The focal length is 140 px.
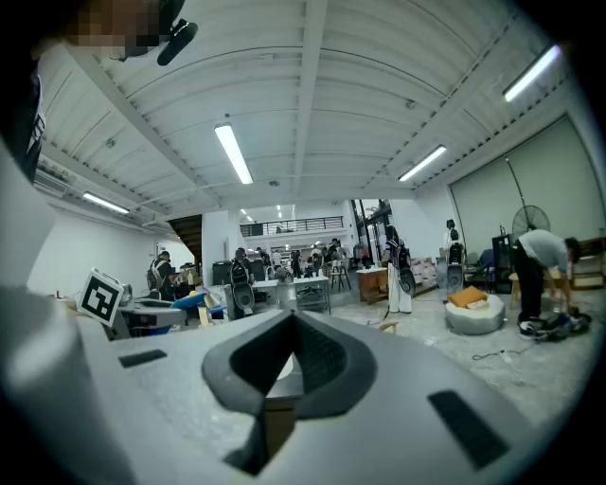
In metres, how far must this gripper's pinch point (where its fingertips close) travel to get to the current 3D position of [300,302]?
3.253

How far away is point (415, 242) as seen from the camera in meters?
3.909

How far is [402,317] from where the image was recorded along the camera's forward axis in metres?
1.903

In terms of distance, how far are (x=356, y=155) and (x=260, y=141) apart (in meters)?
1.647

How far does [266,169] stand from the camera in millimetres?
2415

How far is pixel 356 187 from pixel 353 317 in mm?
3044

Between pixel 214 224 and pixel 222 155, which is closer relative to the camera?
pixel 222 155

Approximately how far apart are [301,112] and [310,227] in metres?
4.608

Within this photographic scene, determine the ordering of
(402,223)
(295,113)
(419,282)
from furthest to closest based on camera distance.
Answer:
(402,223), (419,282), (295,113)

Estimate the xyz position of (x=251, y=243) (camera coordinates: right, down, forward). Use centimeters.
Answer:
(-186.3, 8.6, 568.9)

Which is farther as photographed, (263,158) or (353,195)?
(353,195)

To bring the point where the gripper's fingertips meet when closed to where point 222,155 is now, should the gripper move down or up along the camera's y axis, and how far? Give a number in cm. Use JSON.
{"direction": "up", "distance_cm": 139.8}

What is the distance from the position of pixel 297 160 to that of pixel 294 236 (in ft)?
12.162

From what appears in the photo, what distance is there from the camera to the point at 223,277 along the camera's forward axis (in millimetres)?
3168

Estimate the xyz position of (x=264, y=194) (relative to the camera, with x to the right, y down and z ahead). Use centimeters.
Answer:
(-77.6, -113.1, 329.1)

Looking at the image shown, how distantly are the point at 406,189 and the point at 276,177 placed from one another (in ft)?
12.992

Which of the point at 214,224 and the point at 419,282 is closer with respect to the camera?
the point at 419,282

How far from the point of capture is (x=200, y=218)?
355.2 cm

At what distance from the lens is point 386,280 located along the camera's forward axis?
2.869 m

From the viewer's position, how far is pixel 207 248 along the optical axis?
3431mm

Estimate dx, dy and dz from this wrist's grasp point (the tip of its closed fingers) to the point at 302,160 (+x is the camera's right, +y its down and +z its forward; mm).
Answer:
(91, -1303, 1919)

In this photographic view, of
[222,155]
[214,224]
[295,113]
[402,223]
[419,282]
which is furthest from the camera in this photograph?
[402,223]

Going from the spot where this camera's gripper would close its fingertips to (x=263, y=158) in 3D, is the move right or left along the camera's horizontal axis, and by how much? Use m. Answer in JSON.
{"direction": "left", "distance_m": 0.544}

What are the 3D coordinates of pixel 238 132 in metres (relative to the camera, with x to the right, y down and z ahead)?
(-0.773, -1.444, 1.533)

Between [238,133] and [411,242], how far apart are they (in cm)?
546.8

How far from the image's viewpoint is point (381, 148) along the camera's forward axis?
2.002m

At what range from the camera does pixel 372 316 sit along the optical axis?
7.368 feet
